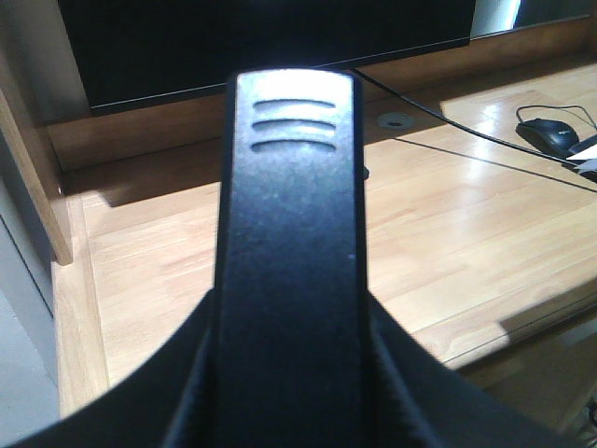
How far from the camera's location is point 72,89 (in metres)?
0.673

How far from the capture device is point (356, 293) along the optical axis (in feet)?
0.297

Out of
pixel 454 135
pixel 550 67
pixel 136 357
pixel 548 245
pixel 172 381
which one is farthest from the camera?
pixel 550 67

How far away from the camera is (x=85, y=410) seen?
0.065m

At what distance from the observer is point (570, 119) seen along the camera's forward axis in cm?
82.1

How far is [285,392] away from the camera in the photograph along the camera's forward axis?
7.5 centimetres

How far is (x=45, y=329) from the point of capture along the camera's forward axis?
2.100ft

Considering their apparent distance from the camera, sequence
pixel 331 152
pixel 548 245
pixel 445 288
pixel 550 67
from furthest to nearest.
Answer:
pixel 550 67 > pixel 548 245 > pixel 445 288 > pixel 331 152

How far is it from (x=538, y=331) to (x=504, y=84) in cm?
62.0

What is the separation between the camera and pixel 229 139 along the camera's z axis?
4.12 inches

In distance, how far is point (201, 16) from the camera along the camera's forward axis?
20.08 inches

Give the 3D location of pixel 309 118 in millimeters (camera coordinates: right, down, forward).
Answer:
(5, -21, 106)

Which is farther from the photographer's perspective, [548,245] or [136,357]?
[548,245]

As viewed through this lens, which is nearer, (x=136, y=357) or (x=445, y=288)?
(x=136, y=357)

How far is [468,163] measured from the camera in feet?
2.358

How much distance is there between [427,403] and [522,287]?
1.693 ft

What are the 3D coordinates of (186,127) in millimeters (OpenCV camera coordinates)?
(-163, -130, 748)

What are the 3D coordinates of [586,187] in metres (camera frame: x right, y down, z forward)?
(0.437, -0.029, 0.668)

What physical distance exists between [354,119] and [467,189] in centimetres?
61.0

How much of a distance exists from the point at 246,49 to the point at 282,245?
498mm

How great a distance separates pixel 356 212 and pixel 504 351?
44.9cm

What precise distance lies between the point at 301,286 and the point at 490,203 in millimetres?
615

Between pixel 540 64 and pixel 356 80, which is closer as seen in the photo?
pixel 356 80
